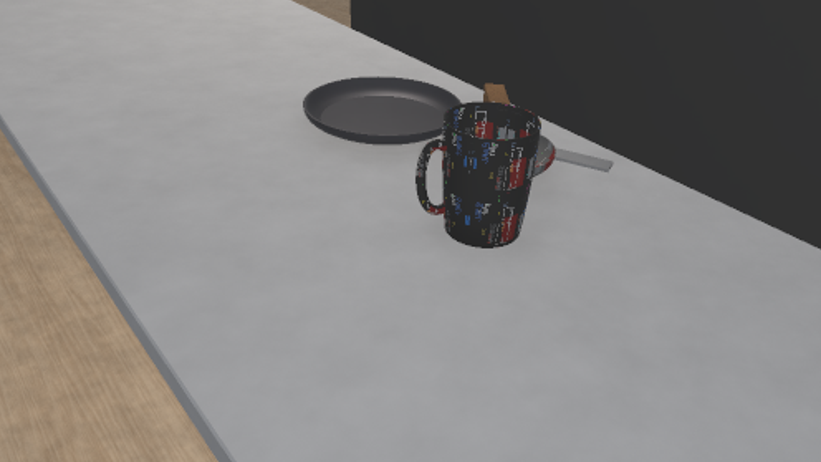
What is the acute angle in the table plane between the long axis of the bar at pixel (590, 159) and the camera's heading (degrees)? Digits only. 64
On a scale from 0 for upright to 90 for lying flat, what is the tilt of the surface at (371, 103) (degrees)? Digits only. 89
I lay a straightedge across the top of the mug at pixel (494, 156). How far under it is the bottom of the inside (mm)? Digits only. 119
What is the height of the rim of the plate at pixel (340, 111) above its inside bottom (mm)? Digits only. 22
